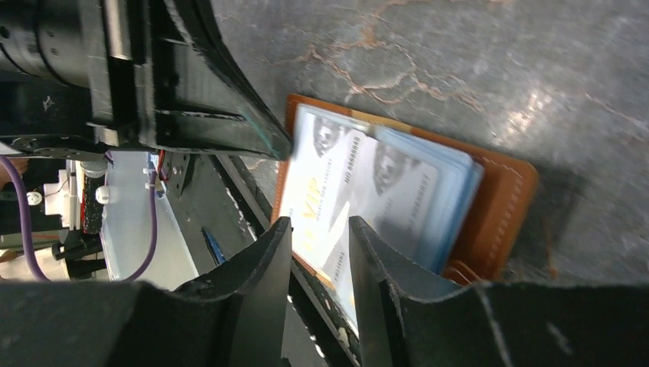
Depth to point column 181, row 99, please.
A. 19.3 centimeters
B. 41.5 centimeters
A
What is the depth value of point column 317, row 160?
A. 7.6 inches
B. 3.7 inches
A
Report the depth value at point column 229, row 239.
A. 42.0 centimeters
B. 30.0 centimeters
B
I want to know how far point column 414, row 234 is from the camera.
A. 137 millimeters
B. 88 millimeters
A
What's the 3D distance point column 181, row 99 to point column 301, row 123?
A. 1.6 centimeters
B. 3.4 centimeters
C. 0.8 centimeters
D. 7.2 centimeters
D
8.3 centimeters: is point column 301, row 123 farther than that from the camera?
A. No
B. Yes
B
